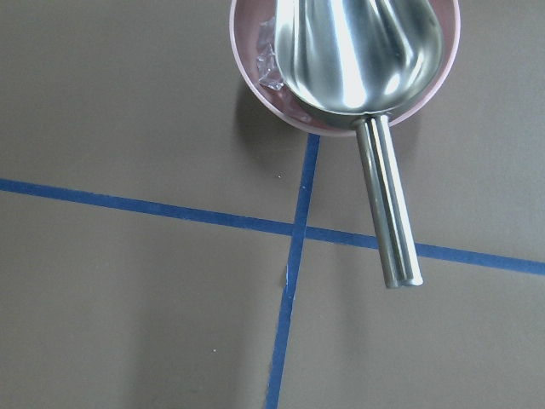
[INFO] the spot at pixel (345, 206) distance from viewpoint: 318 millimeters
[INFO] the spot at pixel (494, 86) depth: 320 millimeters
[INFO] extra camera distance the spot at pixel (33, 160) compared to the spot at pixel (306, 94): 94 millimeters
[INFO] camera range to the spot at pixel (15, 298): 322 millimeters
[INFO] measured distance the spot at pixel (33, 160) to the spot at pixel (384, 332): 320 millimeters
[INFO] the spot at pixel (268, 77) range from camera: 290 millimeters
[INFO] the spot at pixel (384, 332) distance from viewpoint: 310 millimeters
